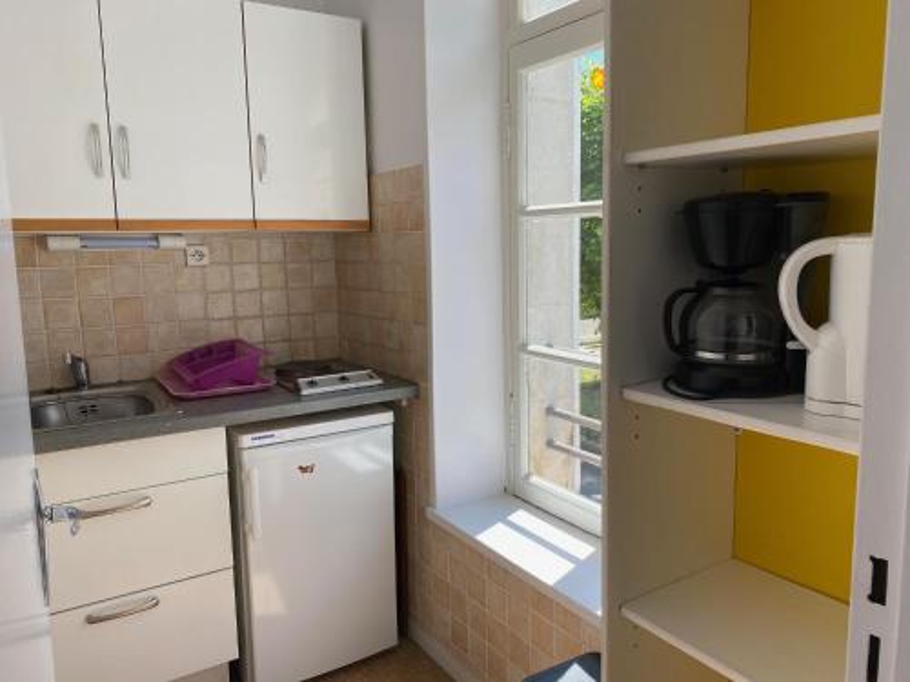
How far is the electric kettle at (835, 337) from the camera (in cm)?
94.5
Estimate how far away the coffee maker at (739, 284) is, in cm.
110.2
